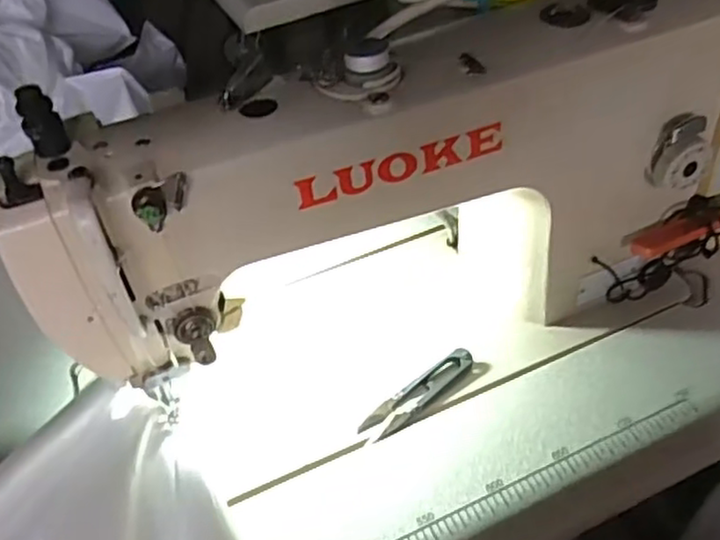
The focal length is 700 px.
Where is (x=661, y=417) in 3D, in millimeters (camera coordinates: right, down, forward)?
(208, 102, 473)

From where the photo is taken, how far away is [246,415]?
52.0 centimetres

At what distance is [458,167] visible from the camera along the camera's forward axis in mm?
416

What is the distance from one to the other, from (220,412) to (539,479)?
0.770 ft

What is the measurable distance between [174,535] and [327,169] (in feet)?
0.787

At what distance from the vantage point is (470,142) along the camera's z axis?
410 mm

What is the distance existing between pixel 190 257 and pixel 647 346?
1.139ft

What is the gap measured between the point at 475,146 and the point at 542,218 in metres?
0.095

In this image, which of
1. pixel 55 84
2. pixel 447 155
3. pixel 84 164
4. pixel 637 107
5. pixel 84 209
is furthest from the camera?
pixel 55 84

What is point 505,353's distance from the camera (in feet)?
1.735

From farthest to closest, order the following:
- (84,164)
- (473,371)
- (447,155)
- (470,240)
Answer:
(470,240), (473,371), (447,155), (84,164)

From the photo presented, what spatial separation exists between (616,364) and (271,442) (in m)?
0.260

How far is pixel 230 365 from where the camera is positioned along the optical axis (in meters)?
0.565

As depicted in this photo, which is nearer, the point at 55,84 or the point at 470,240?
the point at 470,240

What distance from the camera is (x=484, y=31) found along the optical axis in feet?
1.424

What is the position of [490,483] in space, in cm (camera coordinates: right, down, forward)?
(8.6, 14.0, 45.2)

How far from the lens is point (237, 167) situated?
0.371 meters

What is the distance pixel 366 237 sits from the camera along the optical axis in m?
0.637

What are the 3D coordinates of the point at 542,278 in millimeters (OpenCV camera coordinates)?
(135, 6, 513)

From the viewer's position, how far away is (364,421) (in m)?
0.499

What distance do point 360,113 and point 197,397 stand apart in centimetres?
26.5

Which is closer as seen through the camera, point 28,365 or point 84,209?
point 84,209

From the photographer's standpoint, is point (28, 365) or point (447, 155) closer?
point (447, 155)
